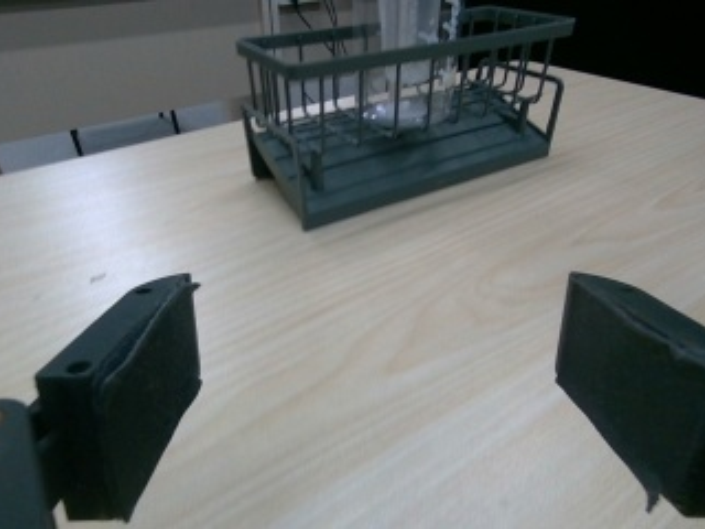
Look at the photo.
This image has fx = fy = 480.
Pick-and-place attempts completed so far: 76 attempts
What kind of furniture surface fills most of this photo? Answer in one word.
Table

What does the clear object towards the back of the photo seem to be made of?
It seems to be made of clear plastic or glass.

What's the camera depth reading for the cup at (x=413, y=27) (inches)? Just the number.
11.6

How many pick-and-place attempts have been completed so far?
76 pick-and-place attempts have been completed so far.

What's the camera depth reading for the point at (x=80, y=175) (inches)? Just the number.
15.6

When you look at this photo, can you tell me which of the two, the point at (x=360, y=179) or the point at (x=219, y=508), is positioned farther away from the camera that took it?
point at (x=360, y=179)

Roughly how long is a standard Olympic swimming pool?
50 metres

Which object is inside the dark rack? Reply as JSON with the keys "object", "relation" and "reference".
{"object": "clear container", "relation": "in", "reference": "dark rack"}

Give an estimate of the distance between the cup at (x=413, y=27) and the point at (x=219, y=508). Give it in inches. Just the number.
10.9

